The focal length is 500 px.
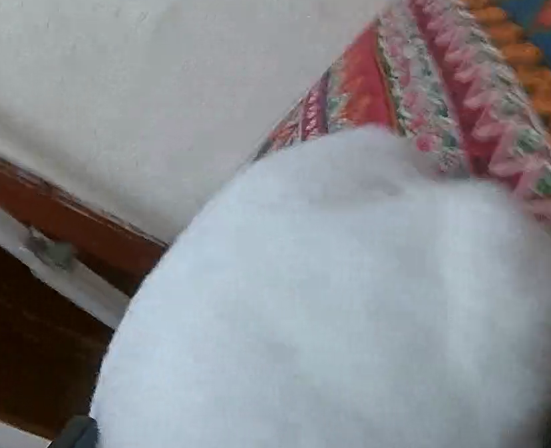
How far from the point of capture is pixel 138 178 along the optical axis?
0.587m

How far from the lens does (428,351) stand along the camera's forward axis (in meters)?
0.080

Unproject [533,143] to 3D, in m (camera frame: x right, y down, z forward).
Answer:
(0.086, -0.029, 0.150)

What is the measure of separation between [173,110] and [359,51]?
0.801ft

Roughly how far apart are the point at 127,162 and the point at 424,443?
548mm

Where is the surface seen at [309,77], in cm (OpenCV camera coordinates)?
(3.0, -13.9, 45.4)

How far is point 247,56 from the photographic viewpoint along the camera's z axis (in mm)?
453

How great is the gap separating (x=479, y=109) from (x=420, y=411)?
0.477 ft

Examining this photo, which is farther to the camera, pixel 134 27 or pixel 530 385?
pixel 134 27

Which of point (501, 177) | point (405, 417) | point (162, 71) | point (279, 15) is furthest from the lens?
point (162, 71)

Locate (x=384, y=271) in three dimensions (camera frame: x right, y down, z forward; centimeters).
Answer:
(2.0, 0.9, 9.0)

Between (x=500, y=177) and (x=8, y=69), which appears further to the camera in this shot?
(x=8, y=69)

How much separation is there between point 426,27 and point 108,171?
0.437 metres

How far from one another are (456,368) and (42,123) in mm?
579

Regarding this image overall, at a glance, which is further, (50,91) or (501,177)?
(50,91)

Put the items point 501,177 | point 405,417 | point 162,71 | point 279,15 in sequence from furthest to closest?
1. point 162,71
2. point 279,15
3. point 501,177
4. point 405,417

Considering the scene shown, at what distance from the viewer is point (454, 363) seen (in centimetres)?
7.9

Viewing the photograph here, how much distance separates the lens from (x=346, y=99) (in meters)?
0.305

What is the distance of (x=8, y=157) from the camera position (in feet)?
1.829

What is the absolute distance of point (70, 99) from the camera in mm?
516

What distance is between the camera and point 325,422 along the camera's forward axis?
7.7 cm

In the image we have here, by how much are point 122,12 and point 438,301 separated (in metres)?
0.453

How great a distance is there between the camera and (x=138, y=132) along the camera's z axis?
536 mm
